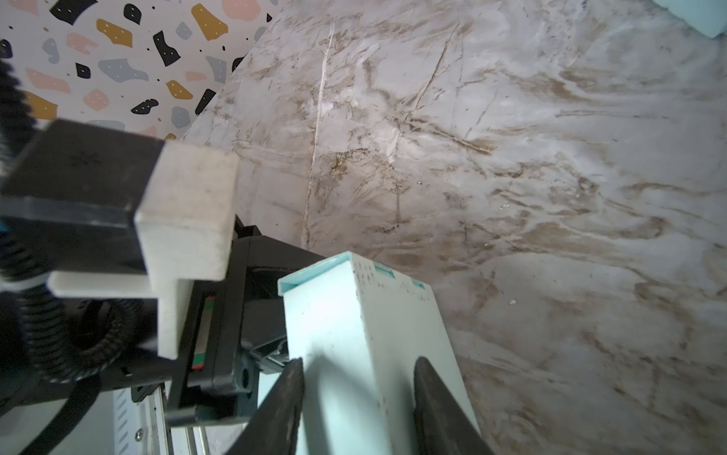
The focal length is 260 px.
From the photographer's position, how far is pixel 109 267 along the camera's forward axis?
0.069 metres

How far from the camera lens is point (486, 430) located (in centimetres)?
14.7

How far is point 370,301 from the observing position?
0.325 ft

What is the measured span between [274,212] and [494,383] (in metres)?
0.238

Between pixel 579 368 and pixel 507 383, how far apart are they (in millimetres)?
36

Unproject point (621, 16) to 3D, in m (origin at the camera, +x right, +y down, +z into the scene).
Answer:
(0.178, -0.137, 0.181)

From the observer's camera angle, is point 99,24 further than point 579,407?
Yes

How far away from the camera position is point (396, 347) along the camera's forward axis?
0.329 ft

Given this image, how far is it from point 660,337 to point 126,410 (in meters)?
0.461

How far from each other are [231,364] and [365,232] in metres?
0.136

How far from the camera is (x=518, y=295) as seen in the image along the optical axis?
15.9cm

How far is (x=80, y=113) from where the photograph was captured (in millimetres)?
412

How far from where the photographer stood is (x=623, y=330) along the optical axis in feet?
0.443

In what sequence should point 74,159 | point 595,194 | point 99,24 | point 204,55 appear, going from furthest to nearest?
point 204,55 > point 99,24 > point 595,194 > point 74,159

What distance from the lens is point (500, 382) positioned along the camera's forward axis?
15.1 cm

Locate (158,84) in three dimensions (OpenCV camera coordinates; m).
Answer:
(-0.362, -0.236, 0.445)

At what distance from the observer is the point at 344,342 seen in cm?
9.1

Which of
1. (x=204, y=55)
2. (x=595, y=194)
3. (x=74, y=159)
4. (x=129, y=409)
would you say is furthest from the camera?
(x=204, y=55)

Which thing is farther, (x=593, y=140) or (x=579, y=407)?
(x=593, y=140)

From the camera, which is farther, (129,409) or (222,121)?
(222,121)

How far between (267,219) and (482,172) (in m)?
0.216

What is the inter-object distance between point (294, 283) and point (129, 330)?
3.39 inches

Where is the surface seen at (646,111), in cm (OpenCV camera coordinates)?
(17.0, -6.5, 15.8)
